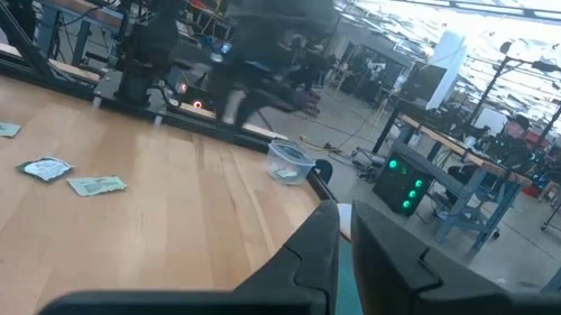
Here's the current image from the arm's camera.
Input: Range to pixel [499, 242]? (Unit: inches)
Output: around 146.3 inches
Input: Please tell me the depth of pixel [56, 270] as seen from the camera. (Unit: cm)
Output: around 31.5 centimeters
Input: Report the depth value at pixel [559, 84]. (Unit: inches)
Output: around 134.4 inches
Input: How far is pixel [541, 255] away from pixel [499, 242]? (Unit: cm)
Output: around 61.0 centimeters
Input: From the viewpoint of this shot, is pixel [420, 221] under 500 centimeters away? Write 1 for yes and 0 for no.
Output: 1
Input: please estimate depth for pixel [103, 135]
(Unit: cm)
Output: around 58.3 centimeters
